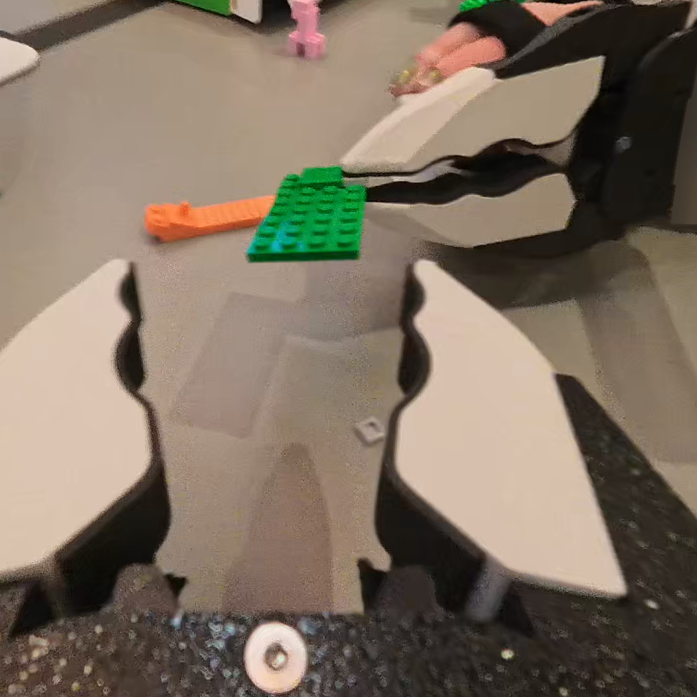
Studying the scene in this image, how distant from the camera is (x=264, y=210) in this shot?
0.834 ft

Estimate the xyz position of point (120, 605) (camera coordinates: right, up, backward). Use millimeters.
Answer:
(-26, -28, -56)

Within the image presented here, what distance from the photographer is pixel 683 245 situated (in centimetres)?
29.0

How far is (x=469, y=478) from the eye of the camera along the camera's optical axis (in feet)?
0.254

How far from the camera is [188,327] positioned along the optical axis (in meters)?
0.209

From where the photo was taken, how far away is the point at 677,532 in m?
0.075

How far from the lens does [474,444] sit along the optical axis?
0.082 metres

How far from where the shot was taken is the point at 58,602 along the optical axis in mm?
62

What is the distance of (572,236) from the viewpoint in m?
0.226

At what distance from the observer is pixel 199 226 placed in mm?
240

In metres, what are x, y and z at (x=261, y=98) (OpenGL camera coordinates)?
(-0.064, 0.176, -0.339)

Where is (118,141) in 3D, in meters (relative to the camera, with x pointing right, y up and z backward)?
(-0.143, 0.127, -0.286)
